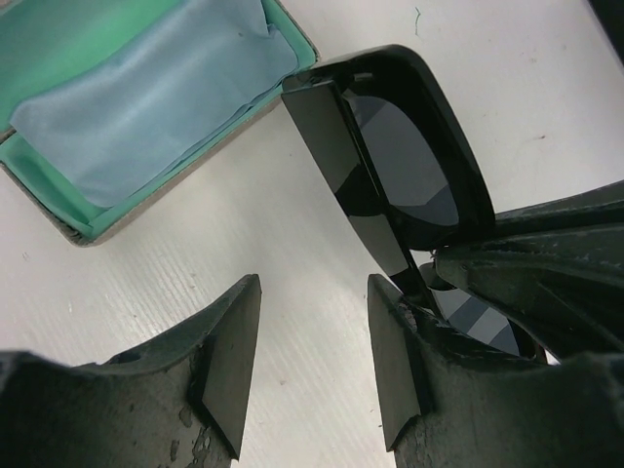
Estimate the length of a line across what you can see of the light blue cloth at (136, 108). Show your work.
True size ≈ 13.1 cm
Edge pixels: (52, 164), (266, 24)
Size in the image = √((266 − 52)² + (164 − 24)²) = 256 px
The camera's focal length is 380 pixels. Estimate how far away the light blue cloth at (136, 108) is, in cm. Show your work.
Depth = focal length × true size ÷ size in the image = 380 × 13.1 ÷ 256 = 19.4 cm
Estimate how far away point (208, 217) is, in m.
0.213
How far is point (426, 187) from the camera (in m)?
0.099
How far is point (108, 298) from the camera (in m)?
0.205
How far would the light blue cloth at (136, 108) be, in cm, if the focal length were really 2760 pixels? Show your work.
Depth = focal length × true size ÷ size in the image = 2760 × 13.1 ÷ 256 = 141.2 cm
